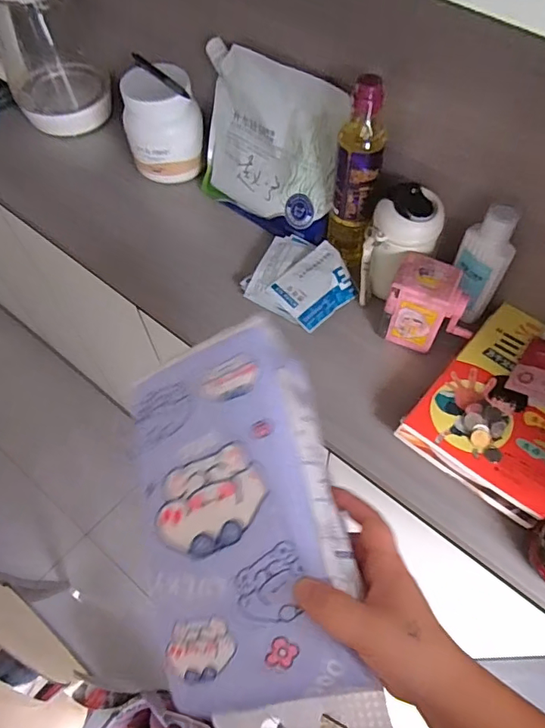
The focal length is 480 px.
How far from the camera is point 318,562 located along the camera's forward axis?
0.299 meters

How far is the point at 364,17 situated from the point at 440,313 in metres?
0.318

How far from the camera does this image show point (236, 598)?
30.0 centimetres

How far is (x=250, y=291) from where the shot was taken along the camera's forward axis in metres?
0.650

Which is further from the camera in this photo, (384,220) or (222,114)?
(222,114)

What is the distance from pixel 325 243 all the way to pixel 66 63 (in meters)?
0.495

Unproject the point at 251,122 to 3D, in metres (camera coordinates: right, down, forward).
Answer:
(-0.026, -0.315, 0.688)

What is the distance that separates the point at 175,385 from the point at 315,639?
0.217m

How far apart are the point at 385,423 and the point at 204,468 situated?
285 millimetres

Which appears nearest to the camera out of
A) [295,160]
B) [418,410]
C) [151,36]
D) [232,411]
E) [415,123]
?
[232,411]

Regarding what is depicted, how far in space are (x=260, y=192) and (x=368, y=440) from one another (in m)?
0.379

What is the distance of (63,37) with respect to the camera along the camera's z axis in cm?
78.4

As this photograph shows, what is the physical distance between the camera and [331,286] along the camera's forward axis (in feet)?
2.089

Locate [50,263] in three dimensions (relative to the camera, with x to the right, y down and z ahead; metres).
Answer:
(-0.612, -0.268, 1.405)

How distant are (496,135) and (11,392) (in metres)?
1.577

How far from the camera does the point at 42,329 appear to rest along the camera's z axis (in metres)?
1.551

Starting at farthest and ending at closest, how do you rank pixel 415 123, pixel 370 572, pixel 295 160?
pixel 295 160
pixel 415 123
pixel 370 572

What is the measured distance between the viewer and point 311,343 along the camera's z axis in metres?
0.608

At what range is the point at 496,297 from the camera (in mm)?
613

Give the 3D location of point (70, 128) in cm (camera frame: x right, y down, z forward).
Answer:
(-31.4, -36.0, 81.8)

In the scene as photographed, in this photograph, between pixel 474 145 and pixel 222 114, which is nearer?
pixel 474 145

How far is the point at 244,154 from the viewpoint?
0.708 metres

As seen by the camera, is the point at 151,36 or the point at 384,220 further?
the point at 151,36
